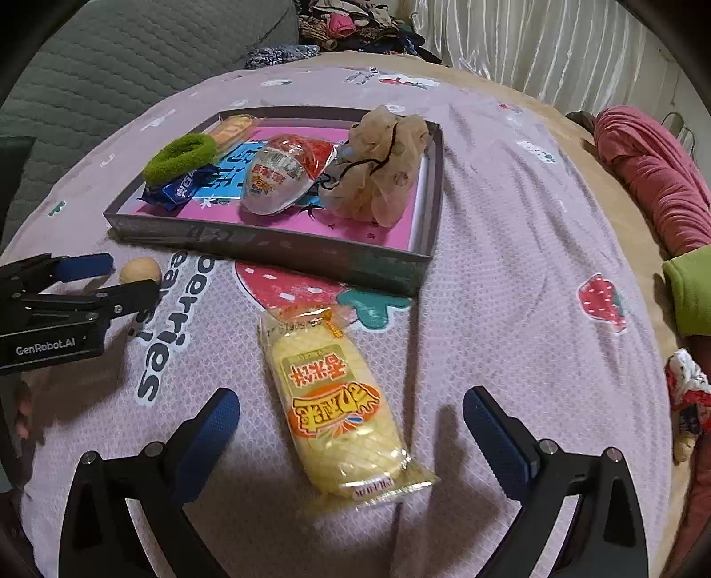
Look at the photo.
Query: How far away from the viewer does the walnut located at [140, 270] sit (centimetres)?
Result: 14.6 centimetres
Query: Which is the more faraway one, the tray located at [266, 246] or the yellow snack packet located at [338, 400]?
Result: the tray
Query: Please give distance of the yellow snack packet located at [338, 400] from the walnut located at [140, 270]. Measure in centimetres.
Result: 16.2 centimetres
Query: Taking depth into account, what's the distance between the tray located at [266, 246] and the spot at [493, 230] (centimetres)?
Result: 17.4 centimetres
Query: How far away does the spot at [489, 245] sit from the point where this was shot (centimetres)?
Result: 18.6 centimetres
Query: How far from the camera would you say the spot at [268, 110] is (centimetres)?
Result: 27.3 centimetres
Query: The spot at [261, 387] is how far from the spot at [489, 245] (centimetres)?
Result: 18.3 centimetres
Query: camera to the spot at [375, 81] distance pls
Measure in centimetres.
Result: 43.3 centimetres
